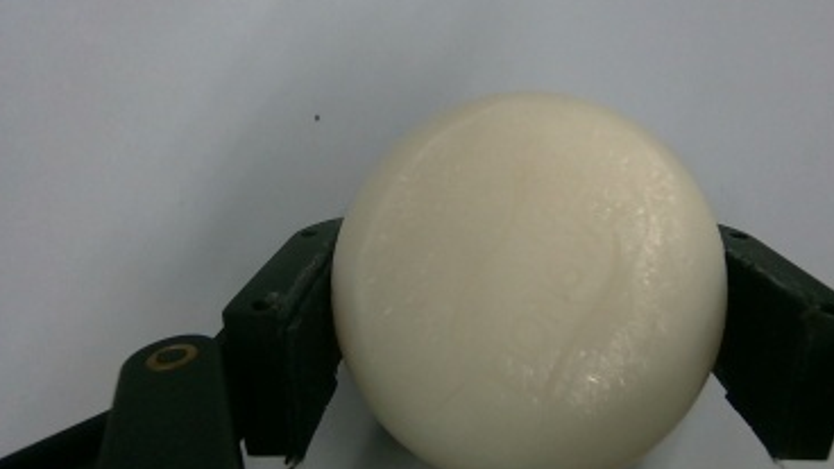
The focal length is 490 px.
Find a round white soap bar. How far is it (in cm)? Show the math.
Pixel: (531, 284)
Endpoints: (334, 291), (726, 291)
Span in pixels = 726 - 334 = 392 px
Physical span ≈ 6.1 cm
Distance = focal length · physical span / span in pixels = 490 · 6.1 / 392 = 7.6 cm
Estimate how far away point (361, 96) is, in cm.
12.8
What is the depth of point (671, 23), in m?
0.134
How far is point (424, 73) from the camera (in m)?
0.130
